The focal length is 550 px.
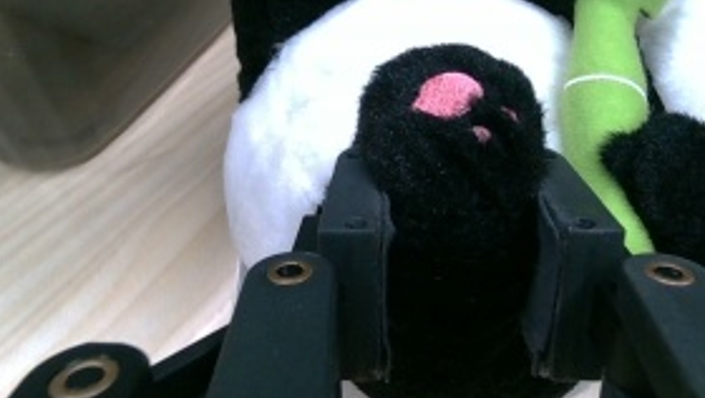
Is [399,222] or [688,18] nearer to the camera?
[399,222]

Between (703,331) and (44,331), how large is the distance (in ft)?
0.67

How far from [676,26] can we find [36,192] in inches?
9.29

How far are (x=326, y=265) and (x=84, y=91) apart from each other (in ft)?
0.59

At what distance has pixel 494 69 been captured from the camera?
0.293 feet

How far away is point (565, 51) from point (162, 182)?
17.1 centimetres

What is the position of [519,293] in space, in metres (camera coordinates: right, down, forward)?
(0.028, 0.016, 0.090)

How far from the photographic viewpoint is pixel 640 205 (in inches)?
3.60

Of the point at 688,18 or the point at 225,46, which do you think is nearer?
the point at 688,18

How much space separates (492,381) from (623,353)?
0.100 ft

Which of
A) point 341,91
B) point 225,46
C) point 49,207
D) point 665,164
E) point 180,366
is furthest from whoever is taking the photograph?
point 225,46

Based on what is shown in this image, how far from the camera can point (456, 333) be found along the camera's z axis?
0.302 ft

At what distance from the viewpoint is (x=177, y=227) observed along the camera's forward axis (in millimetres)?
223

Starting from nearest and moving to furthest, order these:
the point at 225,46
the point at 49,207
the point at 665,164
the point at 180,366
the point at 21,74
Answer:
1. the point at 180,366
2. the point at 665,164
3. the point at 21,74
4. the point at 49,207
5. the point at 225,46

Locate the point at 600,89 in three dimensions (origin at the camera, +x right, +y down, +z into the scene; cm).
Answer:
(5.0, -2.2, 10.5)

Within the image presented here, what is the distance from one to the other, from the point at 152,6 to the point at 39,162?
3.03 inches

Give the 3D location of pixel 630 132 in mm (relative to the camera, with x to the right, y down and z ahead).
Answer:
(52, -13, 98)

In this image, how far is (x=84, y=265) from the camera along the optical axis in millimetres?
213

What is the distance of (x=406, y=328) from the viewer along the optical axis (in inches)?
3.63

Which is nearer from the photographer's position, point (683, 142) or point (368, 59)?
point (683, 142)

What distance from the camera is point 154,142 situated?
0.811 feet

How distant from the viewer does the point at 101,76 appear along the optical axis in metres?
0.22

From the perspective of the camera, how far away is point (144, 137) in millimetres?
248
